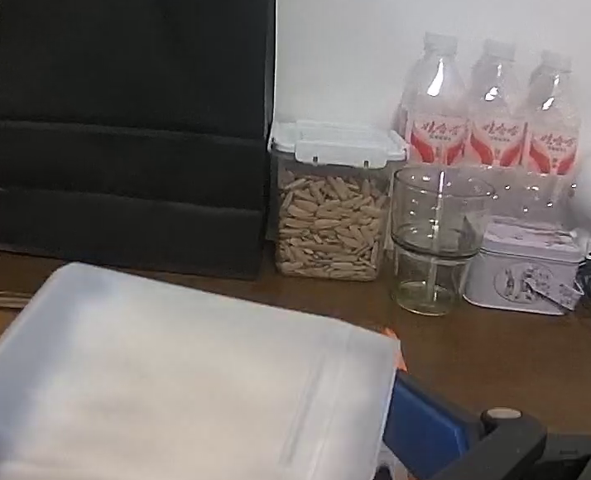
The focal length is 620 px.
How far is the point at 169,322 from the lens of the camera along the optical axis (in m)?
0.122

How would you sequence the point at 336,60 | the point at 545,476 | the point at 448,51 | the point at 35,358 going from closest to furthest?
1. the point at 545,476
2. the point at 35,358
3. the point at 448,51
4. the point at 336,60

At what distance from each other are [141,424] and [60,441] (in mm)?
15

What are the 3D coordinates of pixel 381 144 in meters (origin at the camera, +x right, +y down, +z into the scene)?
(0.077, -0.083, 0.539)

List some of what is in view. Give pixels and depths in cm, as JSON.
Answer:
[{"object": "frosted plastic case", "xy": [175, 402], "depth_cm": 10.7}]

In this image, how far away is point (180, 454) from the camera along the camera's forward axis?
0.321 ft

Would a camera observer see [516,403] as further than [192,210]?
No

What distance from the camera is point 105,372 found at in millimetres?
110

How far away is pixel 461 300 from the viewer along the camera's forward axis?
21.27 inches

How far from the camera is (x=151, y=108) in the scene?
50.9 centimetres

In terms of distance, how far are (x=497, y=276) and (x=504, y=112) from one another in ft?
0.541

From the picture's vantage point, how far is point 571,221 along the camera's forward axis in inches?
23.37

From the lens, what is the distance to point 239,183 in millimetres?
523

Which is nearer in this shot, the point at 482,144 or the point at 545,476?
the point at 545,476

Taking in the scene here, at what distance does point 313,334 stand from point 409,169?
1.433ft

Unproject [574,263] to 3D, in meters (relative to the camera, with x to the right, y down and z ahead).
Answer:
(0.256, 0.022, 0.521)

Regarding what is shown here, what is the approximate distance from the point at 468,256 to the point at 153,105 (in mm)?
302

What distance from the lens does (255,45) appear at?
1.582 ft
